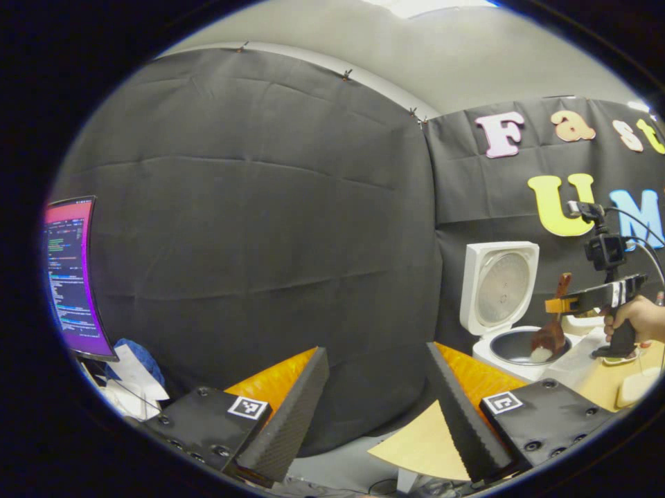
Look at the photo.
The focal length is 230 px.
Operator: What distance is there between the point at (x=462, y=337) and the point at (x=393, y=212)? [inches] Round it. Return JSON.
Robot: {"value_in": 33}
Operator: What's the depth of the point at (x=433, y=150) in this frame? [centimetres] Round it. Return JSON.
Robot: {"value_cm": 117}
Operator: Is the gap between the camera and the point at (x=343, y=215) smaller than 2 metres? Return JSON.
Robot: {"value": true}
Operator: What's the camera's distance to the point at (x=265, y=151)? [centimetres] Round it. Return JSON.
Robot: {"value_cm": 66}
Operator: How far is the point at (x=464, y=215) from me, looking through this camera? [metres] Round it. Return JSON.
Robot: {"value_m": 1.00}
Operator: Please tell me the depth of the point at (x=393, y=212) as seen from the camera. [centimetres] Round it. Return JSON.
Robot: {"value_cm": 99}
